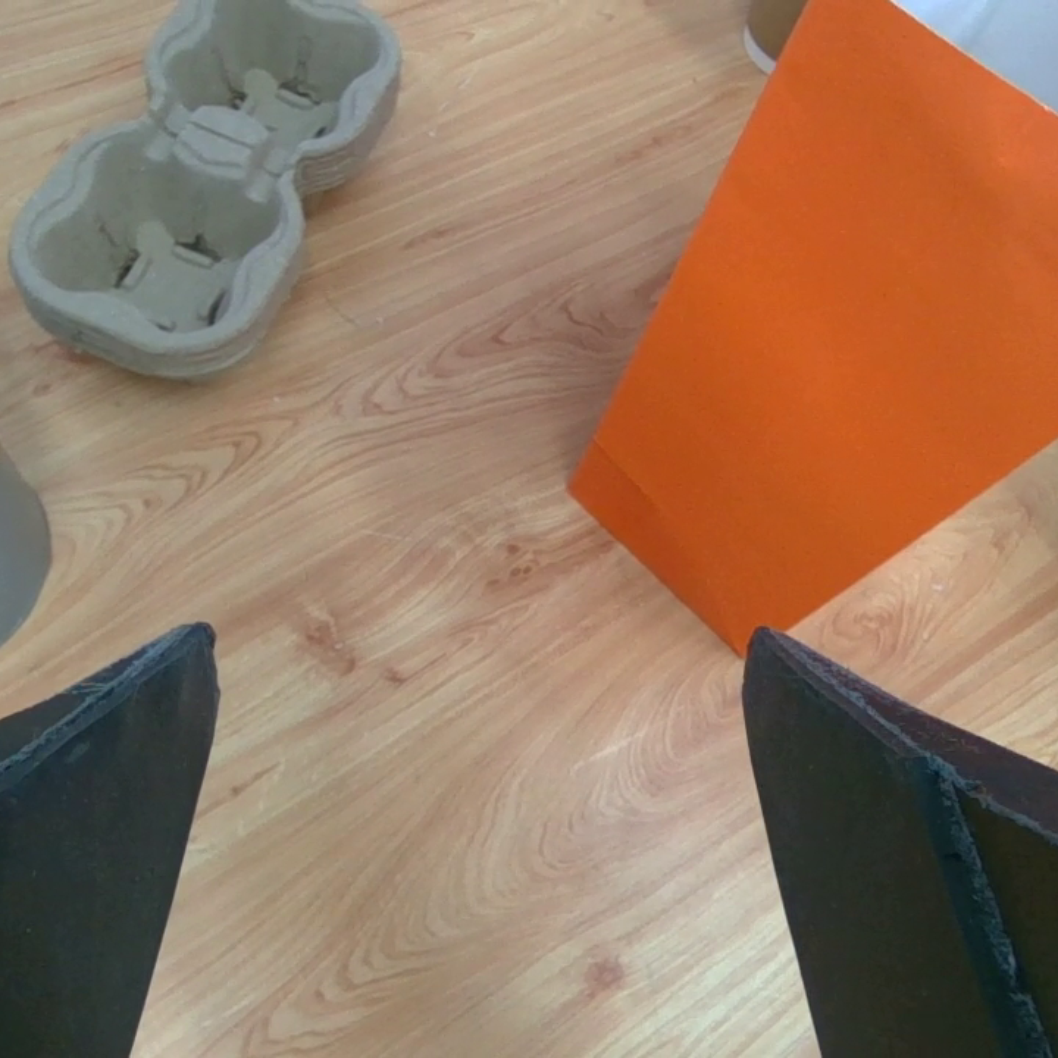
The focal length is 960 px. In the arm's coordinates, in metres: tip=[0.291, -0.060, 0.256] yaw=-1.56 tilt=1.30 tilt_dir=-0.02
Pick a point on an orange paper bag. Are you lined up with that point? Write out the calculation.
Orange paper bag: at (898, 332)
Spot straight below the gripper: (410, 846)
Gap right in the image ≈ 0.113 m
Gap up in the image ≈ 0.107 m
Image right, in the arm's axes = (cos(yaw), sin(yaw)) = (cos(-1.56), sin(-1.56)) = (0.011, -1.000)
Image up, in the arm's axes = (-sin(yaw), cos(yaw)) = (1.000, 0.011)
Move = gap right * image right + gap up * image up = 0.113 * (0.011, -1.000) + 0.107 * (1.000, 0.011) = (0.108, -0.112) m
Target = tip + move = (0.291, -0.060) + (0.108, -0.112) = (0.399, -0.172) m
Length of the move = sqrt(0.108^2 + (-0.112)^2) = 0.156 m
Lined up (within 0.02 m)? 0.156 >= 0.02, so no
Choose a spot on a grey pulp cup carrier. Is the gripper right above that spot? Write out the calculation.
Grey pulp cup carrier: at (203, 188)
Spot straight below the gripper: (410, 846)
Gap right in the image ≈ -0.102 m
Gap up in the image ≈ 0.262 m
Image right, in the arm's axes = (cos(yaw), sin(yaw)) = (cos(-1.56), sin(-1.56)) = (0.011, -1.000)
Image up, in the arm's axes = (-sin(yaw), cos(yaw)) = (1.000, 0.011)
Move = gap right * image right + gap up * image up = -0.102 * (0.011, -1.000) + 0.262 * (1.000, 0.011) = (0.261, 0.105) m
Target = tip + move = (0.291, -0.060) + (0.261, 0.105) = (0.552, 0.045) m
Length of the move = sqrt(0.261^2 + 0.105^2) = 0.281 m
Lined up (within 0.02 m)? 0.281 >= 0.02, so no
